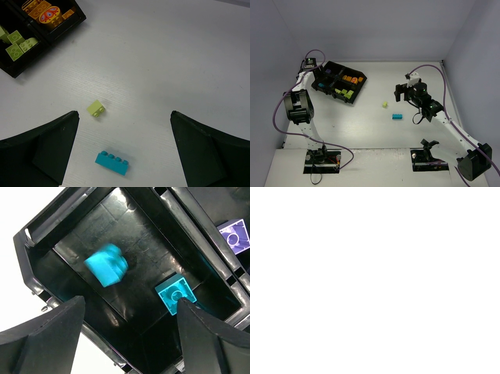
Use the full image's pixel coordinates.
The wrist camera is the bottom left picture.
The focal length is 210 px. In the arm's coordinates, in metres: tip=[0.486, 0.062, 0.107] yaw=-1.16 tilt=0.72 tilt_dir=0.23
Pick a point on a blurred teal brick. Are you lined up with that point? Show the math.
Blurred teal brick: at (106, 265)
Where the gripper would land, going straight down: (120, 280)
Gap right in the picture ≈ -0.015 m
Gap up in the picture ≈ 0.022 m
Picture right, in the arm's axes = (cos(yaw), sin(yaw)) = (cos(-1.16), sin(-1.16)) = (0.399, -0.917)
Picture up, in the arm's axes = (-sin(yaw), cos(yaw)) = (0.917, 0.399)
Move = gap right · picture right + gap up · picture up = -0.015 · (0.399, -0.917) + 0.022 · (0.917, 0.399) = (0.014, 0.023) m
New position = tip + move = (0.486, 0.062) + (0.014, 0.023) = (0.500, 0.085) m
Length of the move = √(0.014² + 0.023²) = 0.027 m
Lined up (within 0.02 m)? 0.027 ≥ 0.02, so no
